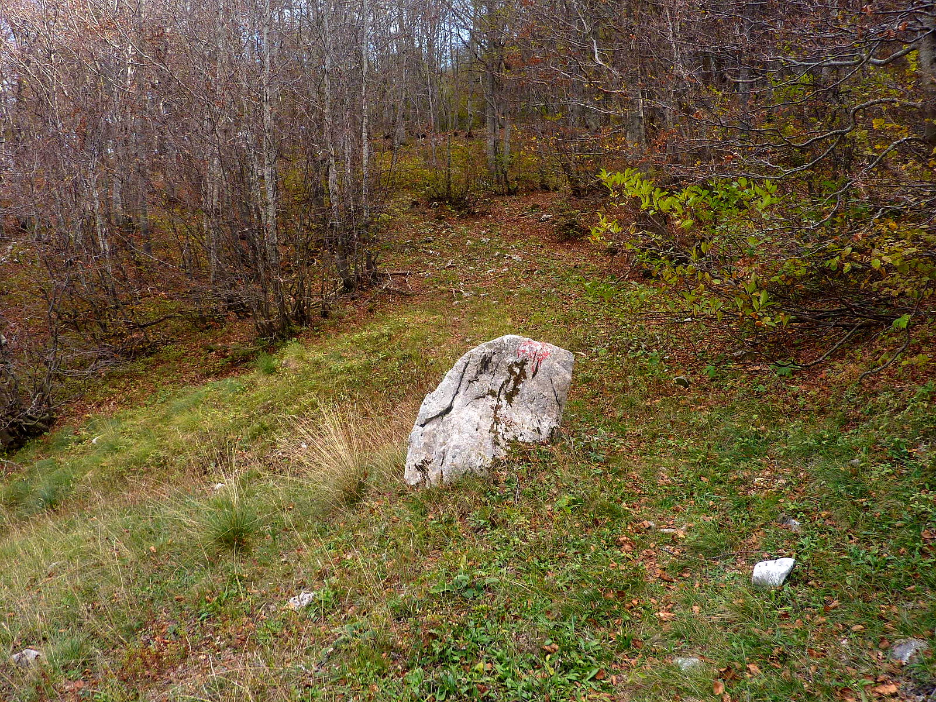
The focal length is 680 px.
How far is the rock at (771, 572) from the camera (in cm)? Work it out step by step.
Endpoints: (753, 569), (792, 569)
Real size ≈ 17.2 cm
Size in the image = 792 - 753 = 39 px
Distance from the camera = focal length · real size / size in the image = 680 · 17.2 / 39 = 299.9 cm
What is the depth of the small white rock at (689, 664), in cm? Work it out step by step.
Endpoints: (672, 662), (703, 662)
Real size ≈ 11.0 cm
Size in the image = 703 - 672 = 31 px
Distance from the camera = focal length · real size / size in the image = 680 · 11.0 / 31 = 241.3 cm
